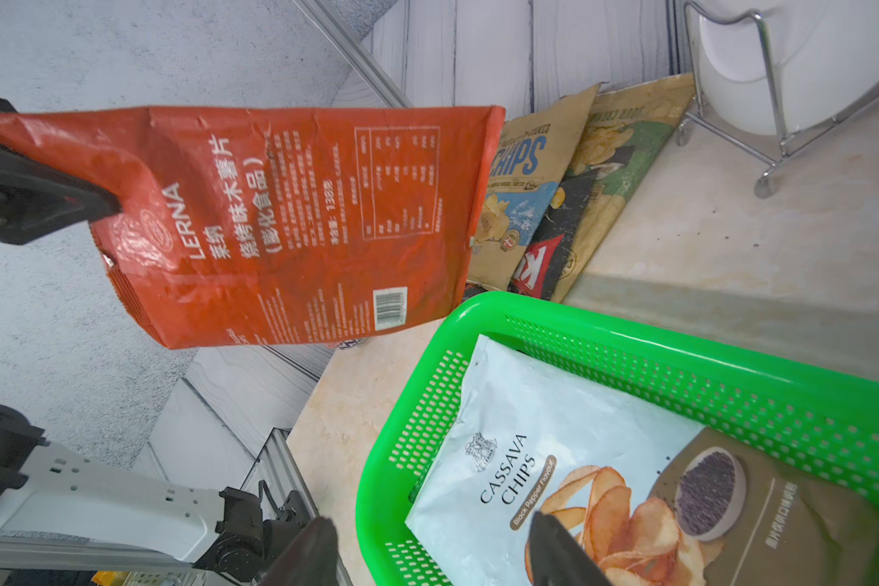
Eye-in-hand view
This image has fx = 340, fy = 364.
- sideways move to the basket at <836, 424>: Right by 18.9 centimeters
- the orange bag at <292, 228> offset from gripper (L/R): Left by 8.7 centimeters
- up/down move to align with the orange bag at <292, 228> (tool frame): Up by 4.4 centimeters
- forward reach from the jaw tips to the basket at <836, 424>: 6.5 centimeters
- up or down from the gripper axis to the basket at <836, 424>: Down
